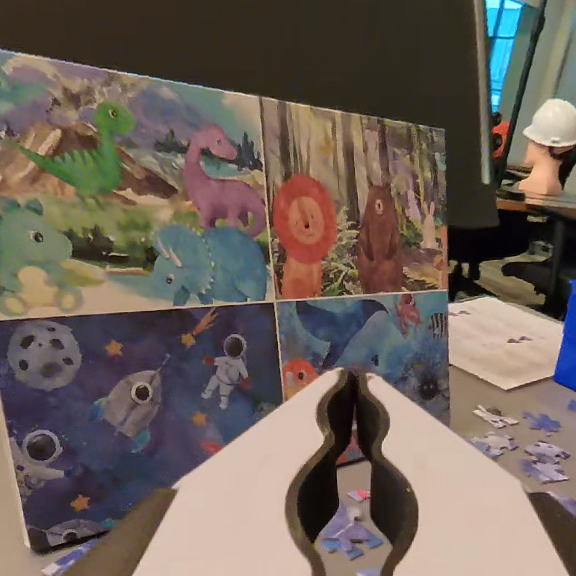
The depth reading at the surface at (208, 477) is 10 cm.
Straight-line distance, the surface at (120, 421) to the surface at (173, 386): 3 cm.
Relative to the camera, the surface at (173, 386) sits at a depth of 33 cm.
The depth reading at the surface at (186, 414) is 33 cm.
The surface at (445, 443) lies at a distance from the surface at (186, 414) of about 25 cm.
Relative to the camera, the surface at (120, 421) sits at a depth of 31 cm.
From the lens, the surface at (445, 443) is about 10 cm away.
